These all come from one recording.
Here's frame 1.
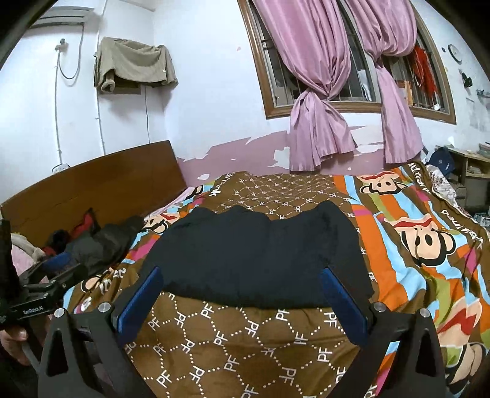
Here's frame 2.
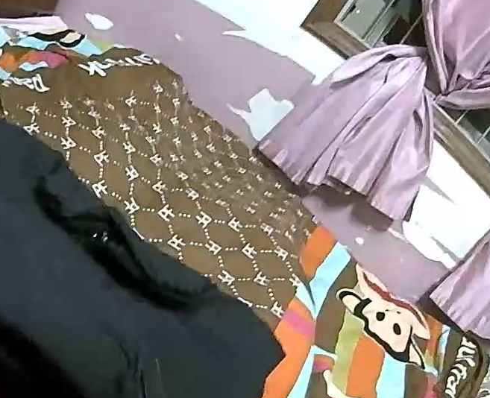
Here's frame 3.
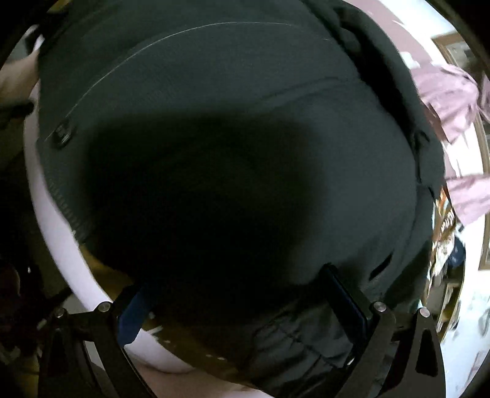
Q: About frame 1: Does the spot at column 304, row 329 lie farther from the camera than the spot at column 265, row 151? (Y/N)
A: N
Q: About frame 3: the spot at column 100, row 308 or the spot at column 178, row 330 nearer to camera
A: spot at column 100, row 308
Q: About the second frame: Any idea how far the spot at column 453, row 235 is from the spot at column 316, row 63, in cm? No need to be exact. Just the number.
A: 70
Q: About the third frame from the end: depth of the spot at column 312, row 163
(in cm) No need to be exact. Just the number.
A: 121
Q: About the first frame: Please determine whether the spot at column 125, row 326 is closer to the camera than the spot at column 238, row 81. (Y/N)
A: Y
